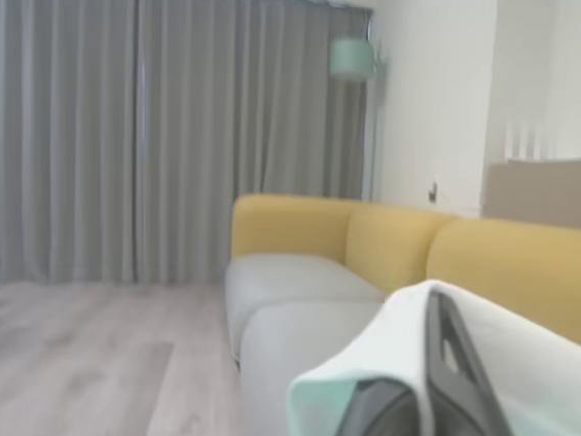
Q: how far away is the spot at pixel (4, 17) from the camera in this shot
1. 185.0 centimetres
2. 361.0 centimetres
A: 2
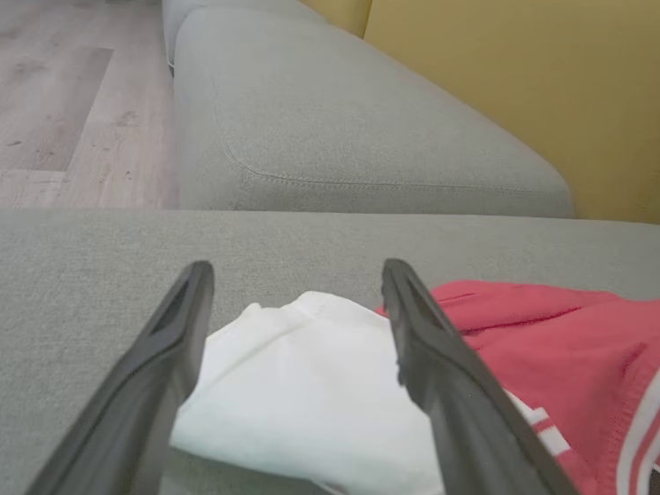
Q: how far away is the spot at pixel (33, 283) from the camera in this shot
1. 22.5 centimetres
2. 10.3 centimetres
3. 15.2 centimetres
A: 1
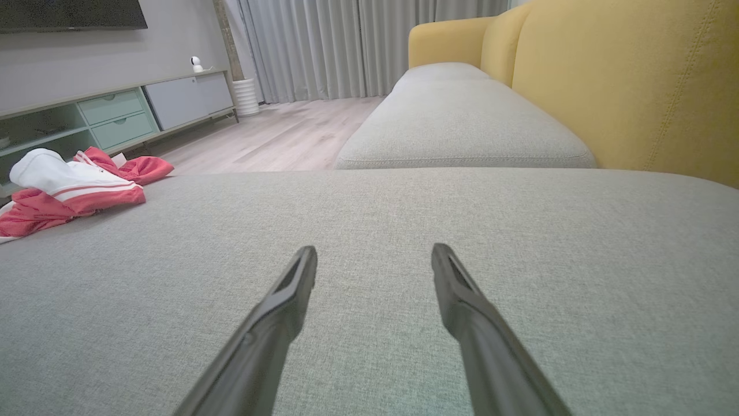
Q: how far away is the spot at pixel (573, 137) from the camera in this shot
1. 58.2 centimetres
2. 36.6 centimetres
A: 1
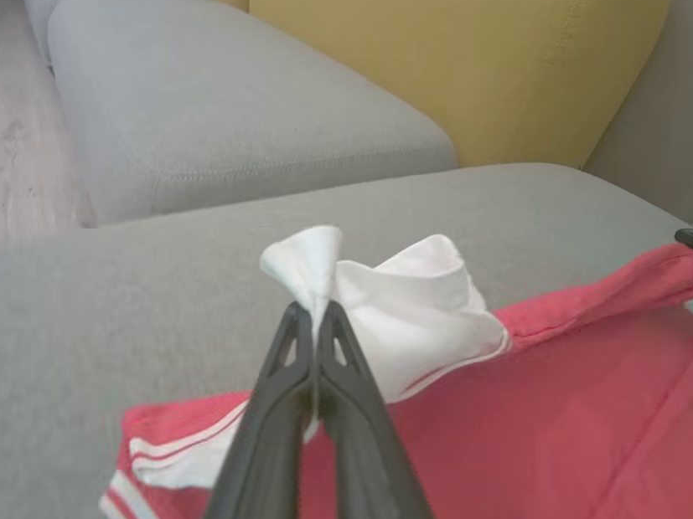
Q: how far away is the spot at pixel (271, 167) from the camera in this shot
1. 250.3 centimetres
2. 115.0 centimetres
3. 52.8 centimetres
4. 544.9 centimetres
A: 3
